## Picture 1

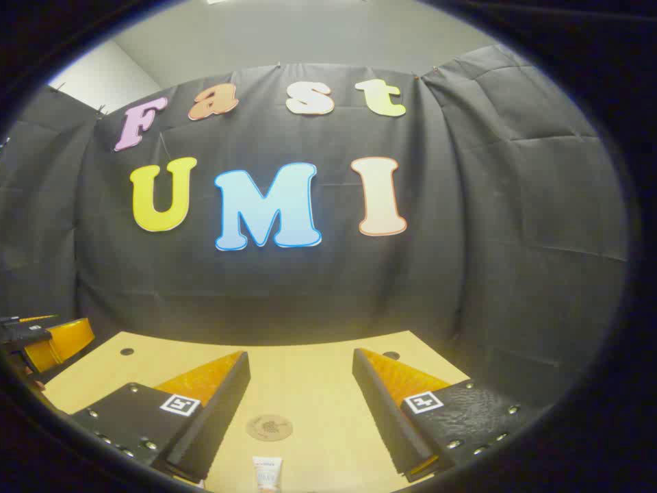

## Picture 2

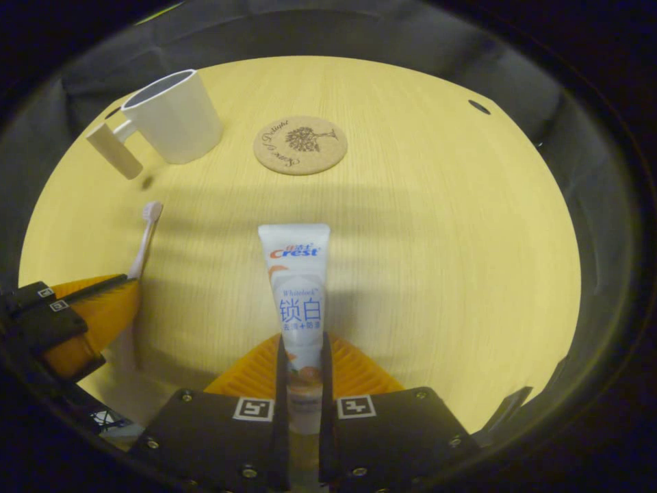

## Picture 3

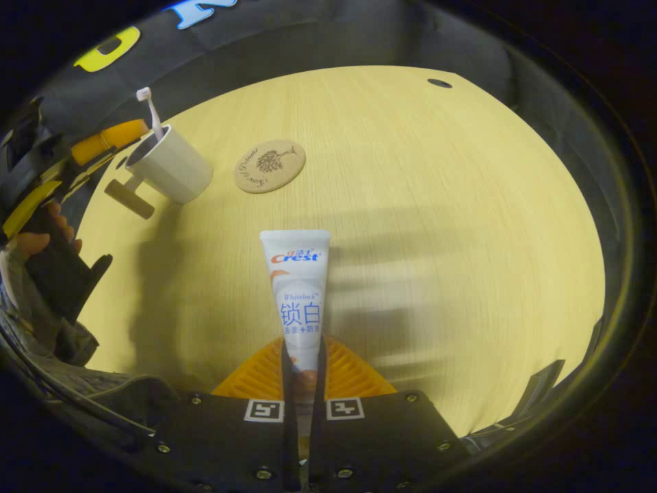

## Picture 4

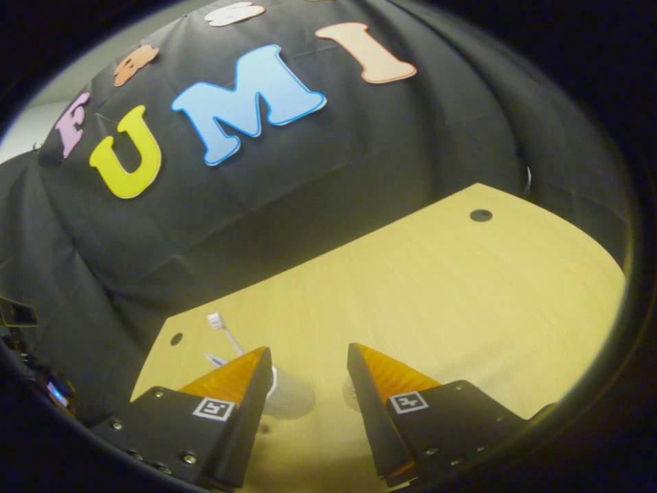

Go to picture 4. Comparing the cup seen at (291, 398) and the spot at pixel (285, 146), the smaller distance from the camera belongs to the cup seen at (291, 398).
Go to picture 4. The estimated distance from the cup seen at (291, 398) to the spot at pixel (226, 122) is 624 mm.
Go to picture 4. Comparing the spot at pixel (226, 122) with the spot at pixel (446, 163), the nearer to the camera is the spot at pixel (226, 122).
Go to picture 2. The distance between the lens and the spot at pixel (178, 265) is 145 mm.
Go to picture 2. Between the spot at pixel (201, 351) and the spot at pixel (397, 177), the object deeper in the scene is the spot at pixel (397, 177).
